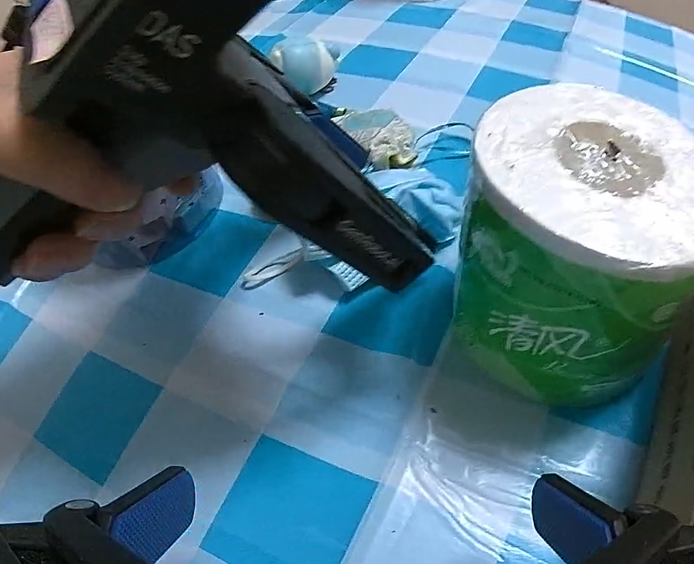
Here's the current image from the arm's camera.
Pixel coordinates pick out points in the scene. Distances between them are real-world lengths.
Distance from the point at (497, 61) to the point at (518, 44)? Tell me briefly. Straight line: 4.4 centimeters.
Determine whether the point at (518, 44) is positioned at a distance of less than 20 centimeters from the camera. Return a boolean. false
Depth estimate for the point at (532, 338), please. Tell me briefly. 18.3 centimeters.
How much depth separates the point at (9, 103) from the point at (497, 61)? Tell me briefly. By about 29.3 centimeters.
